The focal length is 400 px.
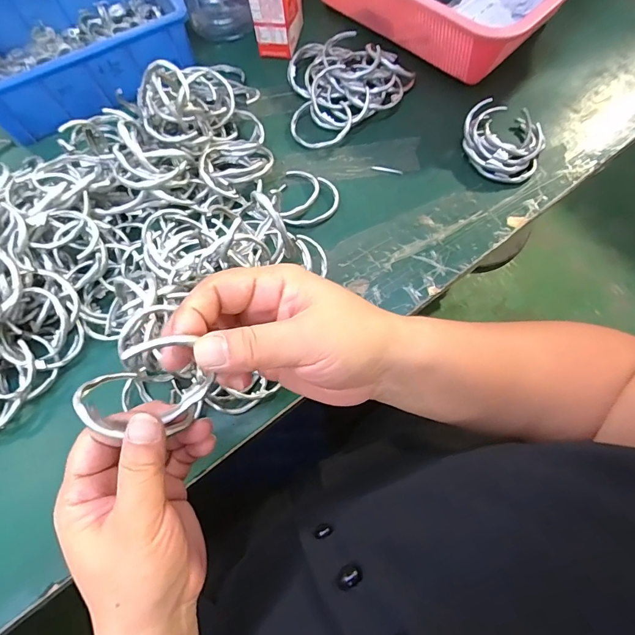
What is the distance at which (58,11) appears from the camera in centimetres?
48.6

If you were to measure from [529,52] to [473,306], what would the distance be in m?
0.73

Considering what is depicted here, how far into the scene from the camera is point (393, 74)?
0.42 m

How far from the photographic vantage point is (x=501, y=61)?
0.44 m

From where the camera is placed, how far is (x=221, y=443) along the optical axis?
0.32 metres

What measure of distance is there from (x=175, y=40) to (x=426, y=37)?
0.891ft

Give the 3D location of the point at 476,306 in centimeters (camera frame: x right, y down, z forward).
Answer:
(43.9, -2.9, 109.7)

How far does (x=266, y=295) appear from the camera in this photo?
0.20 m

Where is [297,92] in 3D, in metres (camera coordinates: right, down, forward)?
(-0.023, -0.253, 0.447)

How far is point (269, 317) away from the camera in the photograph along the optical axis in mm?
208

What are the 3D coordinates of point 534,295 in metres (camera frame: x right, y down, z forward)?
(0.601, -0.062, 1.104)

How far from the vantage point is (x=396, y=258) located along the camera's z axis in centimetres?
37.4

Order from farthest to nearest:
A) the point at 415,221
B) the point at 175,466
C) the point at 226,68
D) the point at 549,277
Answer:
the point at 549,277, the point at 226,68, the point at 415,221, the point at 175,466

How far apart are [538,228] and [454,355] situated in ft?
3.35

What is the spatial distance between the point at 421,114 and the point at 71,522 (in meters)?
0.46

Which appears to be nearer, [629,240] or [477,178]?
[477,178]

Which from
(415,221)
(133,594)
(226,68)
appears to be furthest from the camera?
(226,68)

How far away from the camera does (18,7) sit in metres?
0.47

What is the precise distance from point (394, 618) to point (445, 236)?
1.005 ft

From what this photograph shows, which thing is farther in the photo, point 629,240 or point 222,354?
point 629,240

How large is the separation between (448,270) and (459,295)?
0.78 m

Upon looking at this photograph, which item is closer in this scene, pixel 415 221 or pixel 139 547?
pixel 139 547

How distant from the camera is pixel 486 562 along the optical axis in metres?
0.17
